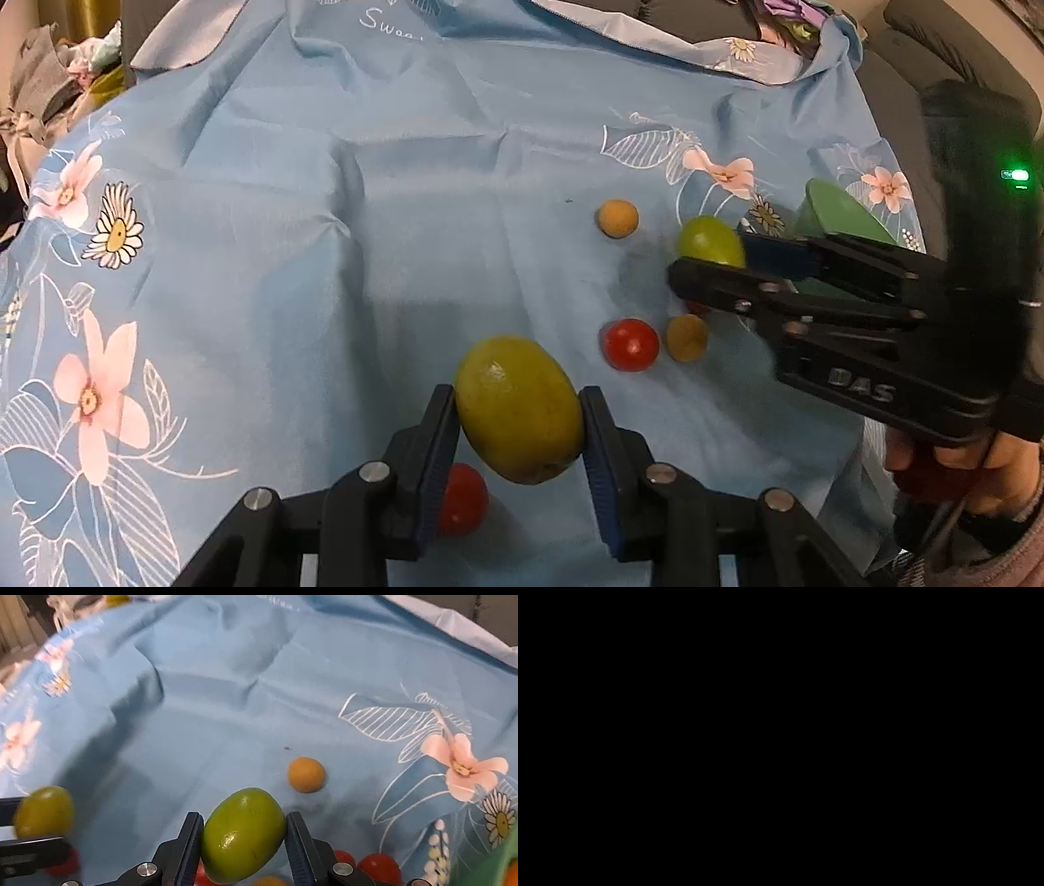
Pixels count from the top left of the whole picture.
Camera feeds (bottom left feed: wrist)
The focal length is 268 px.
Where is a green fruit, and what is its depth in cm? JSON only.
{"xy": [243, 834], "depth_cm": 10.2}
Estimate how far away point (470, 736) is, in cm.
20.8
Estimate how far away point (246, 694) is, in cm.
24.1
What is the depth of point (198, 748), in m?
0.231
